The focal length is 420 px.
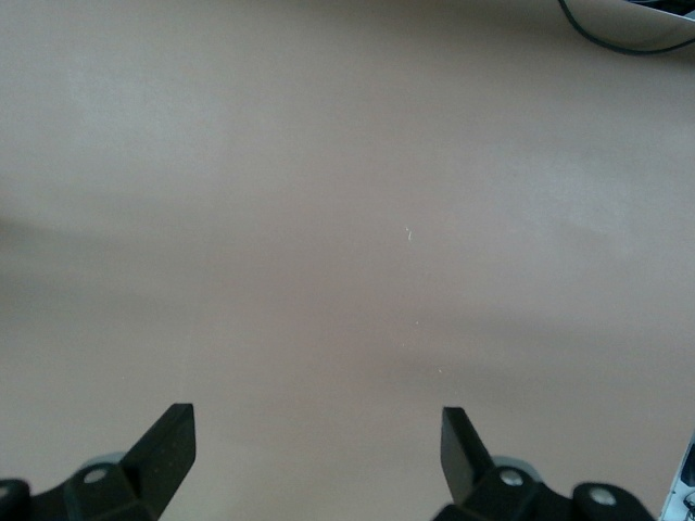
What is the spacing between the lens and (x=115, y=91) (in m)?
0.53

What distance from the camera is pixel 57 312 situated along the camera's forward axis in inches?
22.19

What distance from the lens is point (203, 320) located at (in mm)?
574

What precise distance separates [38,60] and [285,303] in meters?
0.43

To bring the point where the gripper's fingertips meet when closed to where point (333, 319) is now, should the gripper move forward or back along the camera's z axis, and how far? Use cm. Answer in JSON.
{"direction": "forward", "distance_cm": 41.8}

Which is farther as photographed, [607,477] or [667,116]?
[607,477]

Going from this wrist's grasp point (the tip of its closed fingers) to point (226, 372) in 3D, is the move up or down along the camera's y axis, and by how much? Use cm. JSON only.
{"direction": "down", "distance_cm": 9.5}

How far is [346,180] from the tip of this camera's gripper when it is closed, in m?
0.42

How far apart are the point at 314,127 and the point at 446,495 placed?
22.36 inches

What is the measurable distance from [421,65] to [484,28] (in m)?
0.09

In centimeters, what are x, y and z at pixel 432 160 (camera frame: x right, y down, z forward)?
(10.9, -13.5, 55.4)

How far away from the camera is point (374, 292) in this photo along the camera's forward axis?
578 millimetres

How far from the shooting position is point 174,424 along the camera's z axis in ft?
0.44

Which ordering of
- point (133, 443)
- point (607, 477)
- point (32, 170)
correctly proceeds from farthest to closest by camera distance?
point (607, 477)
point (133, 443)
point (32, 170)

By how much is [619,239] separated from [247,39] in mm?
565

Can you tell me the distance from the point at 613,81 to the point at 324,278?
46.3 cm

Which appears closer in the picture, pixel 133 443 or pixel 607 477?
pixel 133 443

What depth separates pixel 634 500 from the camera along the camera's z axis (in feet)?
0.31

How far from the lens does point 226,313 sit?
1.884 ft

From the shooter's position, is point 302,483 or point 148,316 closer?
point 148,316

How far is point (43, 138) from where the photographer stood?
1.737ft

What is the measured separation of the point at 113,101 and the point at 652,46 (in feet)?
2.29

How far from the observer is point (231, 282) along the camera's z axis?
568 mm

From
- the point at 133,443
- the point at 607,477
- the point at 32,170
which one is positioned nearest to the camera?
the point at 32,170

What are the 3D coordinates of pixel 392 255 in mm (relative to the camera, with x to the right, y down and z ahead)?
(57, -9, 572)

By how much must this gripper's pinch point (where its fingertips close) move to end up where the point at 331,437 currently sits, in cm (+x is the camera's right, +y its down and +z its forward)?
(-1.6, 19.6, 44.5)

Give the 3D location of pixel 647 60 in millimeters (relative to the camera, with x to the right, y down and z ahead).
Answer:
(390, -265, 546)
